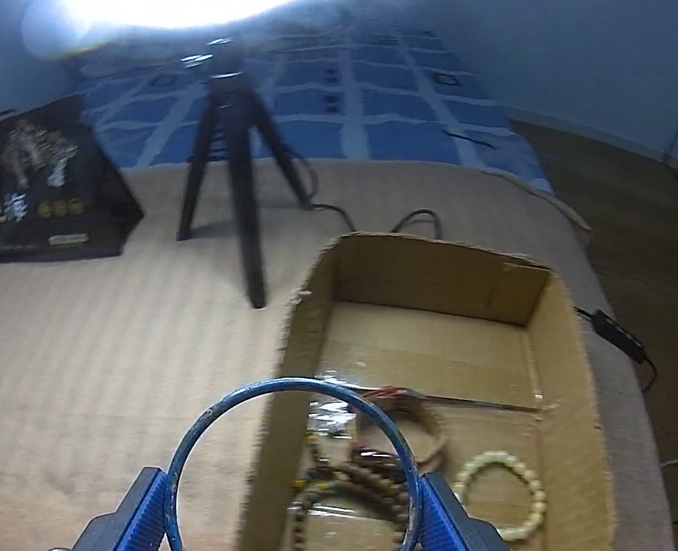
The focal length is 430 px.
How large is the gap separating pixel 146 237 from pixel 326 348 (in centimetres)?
22.9

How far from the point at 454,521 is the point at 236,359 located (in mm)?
235

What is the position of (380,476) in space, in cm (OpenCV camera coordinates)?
(2.4, 10.6, 21.2)

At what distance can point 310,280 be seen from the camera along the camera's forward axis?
268 mm

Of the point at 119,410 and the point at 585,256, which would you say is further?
the point at 585,256

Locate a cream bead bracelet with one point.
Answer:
(499, 495)

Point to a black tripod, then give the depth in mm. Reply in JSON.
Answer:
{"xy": [246, 204], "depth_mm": 316}

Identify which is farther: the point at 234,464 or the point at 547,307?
the point at 547,307

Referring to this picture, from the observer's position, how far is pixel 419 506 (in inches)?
3.96

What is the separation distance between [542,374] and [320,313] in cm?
16.2

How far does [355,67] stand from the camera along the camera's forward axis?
33.25 inches

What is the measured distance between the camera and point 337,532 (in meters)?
0.205

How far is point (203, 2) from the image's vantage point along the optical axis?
228mm

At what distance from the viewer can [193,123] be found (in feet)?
2.075

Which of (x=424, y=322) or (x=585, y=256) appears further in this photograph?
(x=585, y=256)

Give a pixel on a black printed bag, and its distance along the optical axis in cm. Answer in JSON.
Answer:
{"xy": [31, 190], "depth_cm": 34.4}

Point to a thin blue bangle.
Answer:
[207, 429]

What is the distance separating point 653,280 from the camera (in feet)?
3.028

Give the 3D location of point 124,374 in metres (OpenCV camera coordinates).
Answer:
(-0.157, 0.069, 0.282)

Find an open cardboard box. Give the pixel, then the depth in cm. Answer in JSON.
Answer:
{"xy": [576, 379], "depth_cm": 23.1}

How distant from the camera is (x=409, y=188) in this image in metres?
0.461

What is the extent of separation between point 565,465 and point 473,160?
1.403ft
